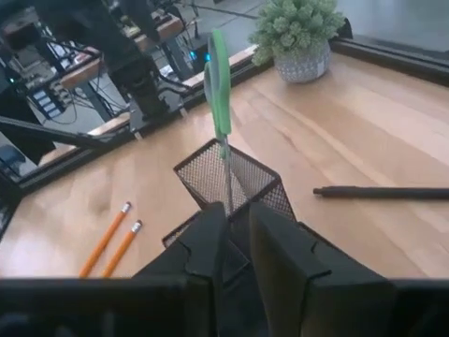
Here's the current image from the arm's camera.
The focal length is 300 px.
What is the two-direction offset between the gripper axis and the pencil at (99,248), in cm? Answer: The in-plane displacement from the gripper axis to the pencil at (99,248) amounts to 16.6cm left and 19.5cm down.
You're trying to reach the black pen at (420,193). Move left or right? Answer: Right!
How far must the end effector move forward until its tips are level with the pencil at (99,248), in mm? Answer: Something like 252mm.
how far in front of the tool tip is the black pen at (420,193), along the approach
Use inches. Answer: Around 6.1in forward.
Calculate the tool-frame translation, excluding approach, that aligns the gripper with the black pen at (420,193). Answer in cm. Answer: It's 18.3cm right and 6.4cm down in the gripper's frame.
